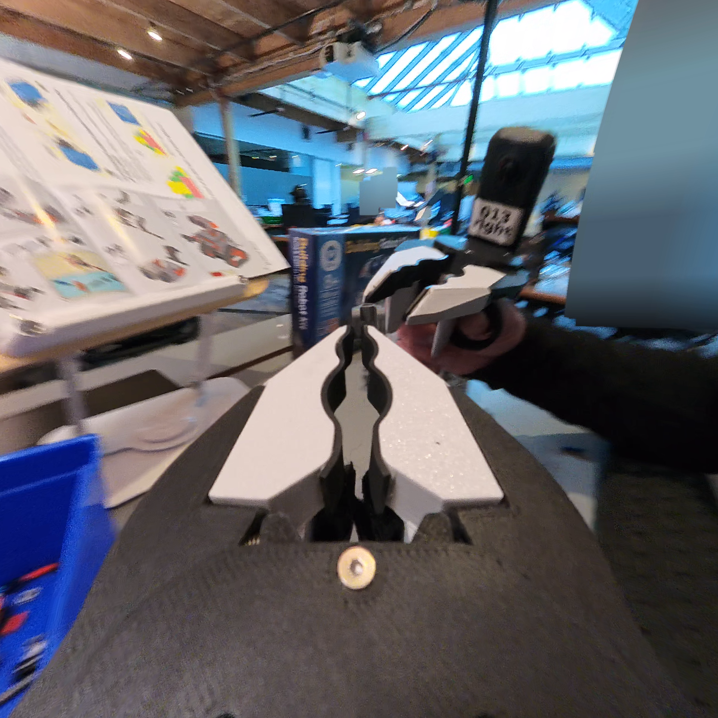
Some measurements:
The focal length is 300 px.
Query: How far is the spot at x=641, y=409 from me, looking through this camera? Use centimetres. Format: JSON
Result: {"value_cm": 30.6}
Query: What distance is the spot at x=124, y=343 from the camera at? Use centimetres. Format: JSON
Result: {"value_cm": 128.7}
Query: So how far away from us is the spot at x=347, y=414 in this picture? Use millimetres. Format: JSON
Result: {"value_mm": 428}
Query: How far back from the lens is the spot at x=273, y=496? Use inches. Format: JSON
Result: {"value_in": 2.5}
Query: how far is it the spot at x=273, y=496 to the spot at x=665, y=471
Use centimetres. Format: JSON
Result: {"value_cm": 44.6}
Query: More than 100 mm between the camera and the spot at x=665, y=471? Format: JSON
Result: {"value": true}
